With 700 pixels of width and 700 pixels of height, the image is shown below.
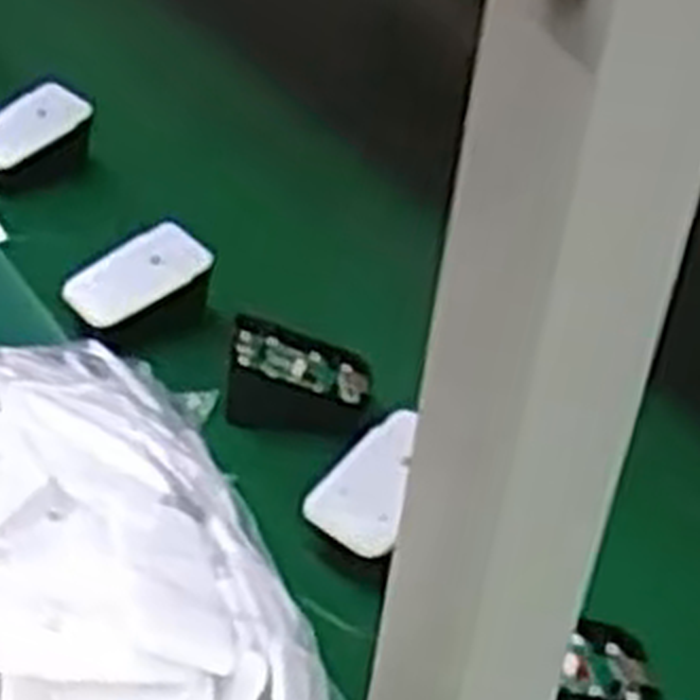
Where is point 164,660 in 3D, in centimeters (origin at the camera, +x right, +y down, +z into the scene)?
(-5.9, 9.9, 46.1)

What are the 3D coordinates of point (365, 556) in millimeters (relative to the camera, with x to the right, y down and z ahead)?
(6, 83, 588)

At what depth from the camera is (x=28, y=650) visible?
0.454 m

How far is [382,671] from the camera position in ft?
1.596

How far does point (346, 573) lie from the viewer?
0.592m

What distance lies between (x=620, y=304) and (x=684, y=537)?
0.887 feet

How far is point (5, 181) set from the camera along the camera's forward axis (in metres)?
0.859

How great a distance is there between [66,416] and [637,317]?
9.34 inches

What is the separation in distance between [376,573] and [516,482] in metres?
0.162

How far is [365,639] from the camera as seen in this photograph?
608 mm

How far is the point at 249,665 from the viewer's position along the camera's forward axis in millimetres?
477

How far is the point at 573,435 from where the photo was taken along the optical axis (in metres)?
0.419

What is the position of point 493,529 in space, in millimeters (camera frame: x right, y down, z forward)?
(44, 55, 452)

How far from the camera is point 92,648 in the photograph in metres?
0.453

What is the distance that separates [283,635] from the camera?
47.9cm
